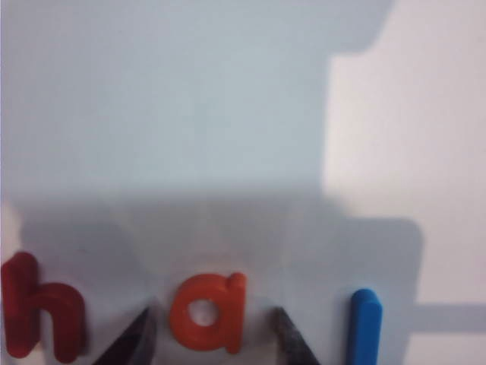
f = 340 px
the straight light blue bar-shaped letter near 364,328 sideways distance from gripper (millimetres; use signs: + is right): 41
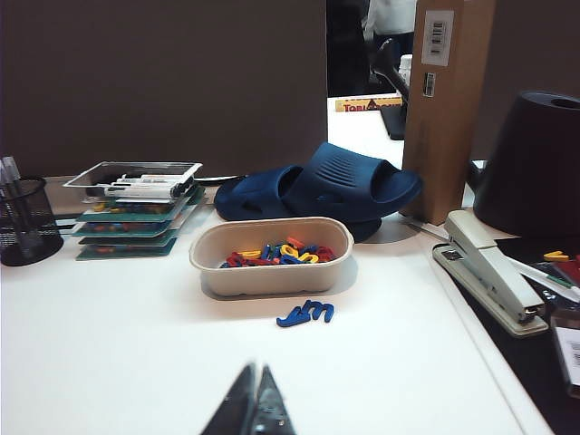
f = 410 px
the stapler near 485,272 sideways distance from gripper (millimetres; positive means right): 204
